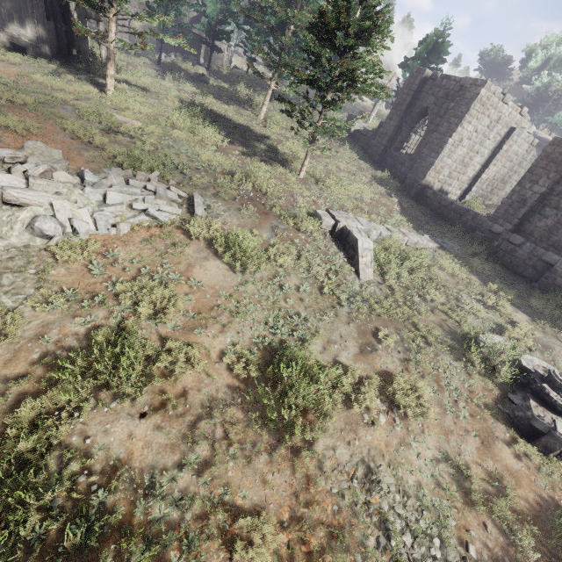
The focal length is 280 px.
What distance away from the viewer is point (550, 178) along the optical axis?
13.1 m

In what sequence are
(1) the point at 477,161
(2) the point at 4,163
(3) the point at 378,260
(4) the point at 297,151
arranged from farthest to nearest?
1. (1) the point at 477,161
2. (4) the point at 297,151
3. (3) the point at 378,260
4. (2) the point at 4,163

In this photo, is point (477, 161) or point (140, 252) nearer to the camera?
point (140, 252)

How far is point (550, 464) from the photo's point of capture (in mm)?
6277

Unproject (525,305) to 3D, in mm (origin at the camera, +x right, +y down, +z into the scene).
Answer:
(10165, 1004, 11680)

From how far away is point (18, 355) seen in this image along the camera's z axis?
4.79 meters

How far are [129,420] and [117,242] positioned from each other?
457 cm

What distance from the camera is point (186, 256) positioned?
300 inches

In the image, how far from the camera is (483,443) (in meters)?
6.34

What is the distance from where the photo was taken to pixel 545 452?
6.45 metres

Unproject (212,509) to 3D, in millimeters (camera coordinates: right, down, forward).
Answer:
(-1034, 3431, 4215)

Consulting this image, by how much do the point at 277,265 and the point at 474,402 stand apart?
20.9 ft

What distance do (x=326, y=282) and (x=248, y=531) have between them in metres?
6.29

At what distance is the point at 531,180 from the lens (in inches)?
539

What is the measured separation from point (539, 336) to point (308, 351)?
9089mm

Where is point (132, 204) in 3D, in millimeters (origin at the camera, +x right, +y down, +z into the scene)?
(-4295, -2217, 8109)

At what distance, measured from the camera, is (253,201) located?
424 inches

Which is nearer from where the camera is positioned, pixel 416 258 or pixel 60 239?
pixel 60 239

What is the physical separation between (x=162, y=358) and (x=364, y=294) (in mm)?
6563

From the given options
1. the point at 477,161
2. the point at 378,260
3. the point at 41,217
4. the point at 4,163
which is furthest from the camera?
the point at 477,161

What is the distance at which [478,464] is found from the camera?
593 centimetres

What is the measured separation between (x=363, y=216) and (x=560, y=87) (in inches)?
2548

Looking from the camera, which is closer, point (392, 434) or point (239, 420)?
point (239, 420)
